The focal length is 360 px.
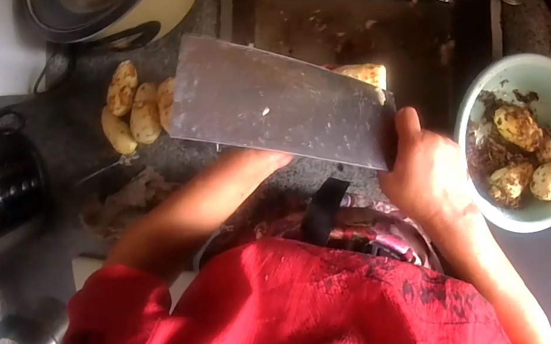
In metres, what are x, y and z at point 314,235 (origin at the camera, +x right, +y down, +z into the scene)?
(0.037, 0.060, 0.340)

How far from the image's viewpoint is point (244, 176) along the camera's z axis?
351 mm

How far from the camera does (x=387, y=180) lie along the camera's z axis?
33.9 centimetres

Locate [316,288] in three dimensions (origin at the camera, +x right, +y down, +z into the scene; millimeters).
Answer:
(28, 83, 248)

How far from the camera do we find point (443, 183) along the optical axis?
32.1 cm

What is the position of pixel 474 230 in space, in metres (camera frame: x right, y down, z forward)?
(0.194, 0.055, 0.315)

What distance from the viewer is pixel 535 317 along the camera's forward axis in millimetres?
295

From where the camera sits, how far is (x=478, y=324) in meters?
0.254

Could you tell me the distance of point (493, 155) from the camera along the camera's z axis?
0.545 m

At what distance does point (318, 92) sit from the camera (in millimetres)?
323

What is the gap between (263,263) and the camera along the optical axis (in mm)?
263

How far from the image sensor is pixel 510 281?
30.9 centimetres
